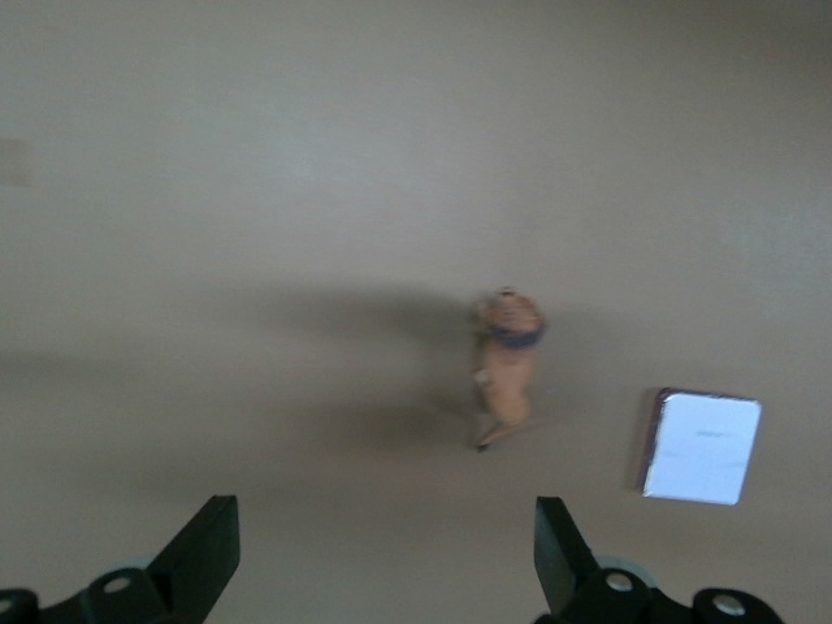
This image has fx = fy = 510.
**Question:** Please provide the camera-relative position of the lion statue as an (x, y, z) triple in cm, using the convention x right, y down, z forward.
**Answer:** (5.6, 3.0, 32.0)

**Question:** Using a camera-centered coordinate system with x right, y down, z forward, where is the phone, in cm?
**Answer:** (22.0, 10.2, 38.8)

